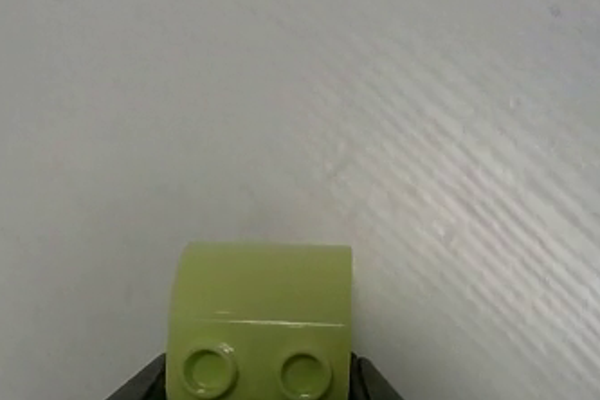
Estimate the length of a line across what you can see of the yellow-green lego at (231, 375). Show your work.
Real size ≈ 3.1 cm
Edge pixels: (167, 373), (349, 381)
Size in the image = √((349 − 167)² + (381 − 373)²) = 182 px
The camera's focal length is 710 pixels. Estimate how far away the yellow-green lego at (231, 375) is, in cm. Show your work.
Depth = focal length × real size / size in the image = 710 × 3.1 / 182 = 12.1 cm
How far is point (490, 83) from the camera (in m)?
0.153
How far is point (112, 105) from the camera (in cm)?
16.7
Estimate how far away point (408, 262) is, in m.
0.155
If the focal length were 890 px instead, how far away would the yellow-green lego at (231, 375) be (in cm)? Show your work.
Depth = focal length × real size / size in the image = 890 × 3.1 / 182 = 15.2 cm
